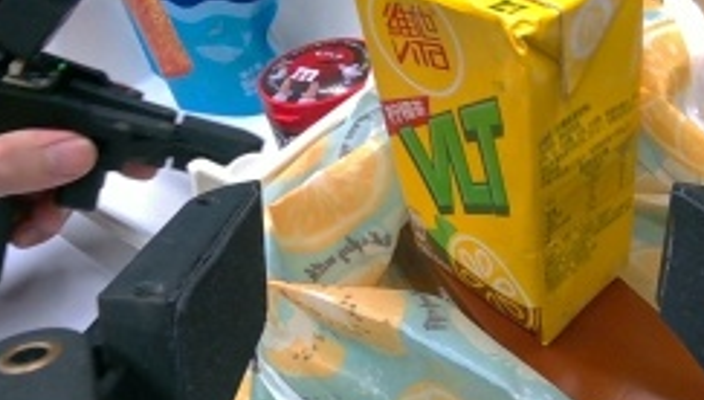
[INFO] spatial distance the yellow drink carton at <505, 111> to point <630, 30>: 1.4 inches.
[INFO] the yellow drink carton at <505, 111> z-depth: 5.5 inches.
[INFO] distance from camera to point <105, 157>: 11.1 inches.
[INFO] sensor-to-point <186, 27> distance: 16.1 inches.
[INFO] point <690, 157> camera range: 6.1 inches.
